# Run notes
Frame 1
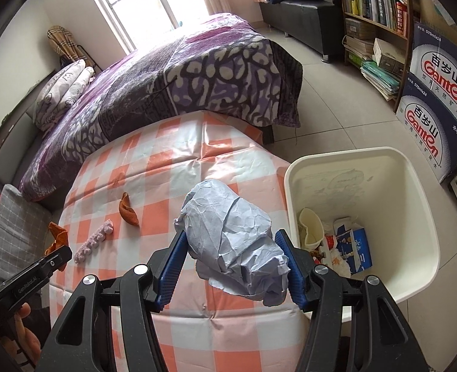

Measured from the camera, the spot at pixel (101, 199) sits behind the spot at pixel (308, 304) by 0.284m.
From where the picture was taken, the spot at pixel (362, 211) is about 0.357m away.
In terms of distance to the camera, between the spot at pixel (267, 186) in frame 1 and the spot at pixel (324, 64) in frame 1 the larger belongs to the spot at pixel (324, 64) in frame 1.
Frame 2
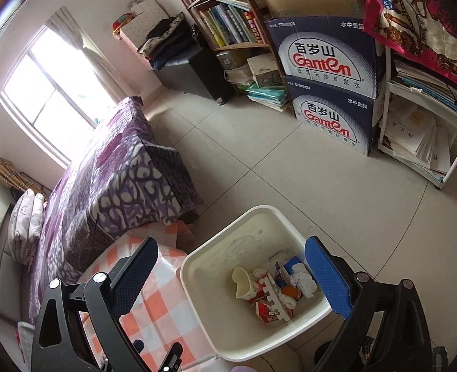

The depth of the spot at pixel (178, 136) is 1.166m.
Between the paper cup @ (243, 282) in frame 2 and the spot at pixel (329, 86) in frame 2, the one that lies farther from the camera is the spot at pixel (329, 86) in frame 2.
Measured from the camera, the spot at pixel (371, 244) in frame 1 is 0.324m away.
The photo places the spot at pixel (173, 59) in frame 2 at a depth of 1.145m.
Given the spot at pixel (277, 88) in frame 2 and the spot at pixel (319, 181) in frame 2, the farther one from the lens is the spot at pixel (277, 88) in frame 2.
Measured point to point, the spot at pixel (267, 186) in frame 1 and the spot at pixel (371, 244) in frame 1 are 0.323m apart.
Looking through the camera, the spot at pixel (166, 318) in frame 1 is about 0.191m away.
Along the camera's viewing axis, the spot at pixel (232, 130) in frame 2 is 0.936m out.
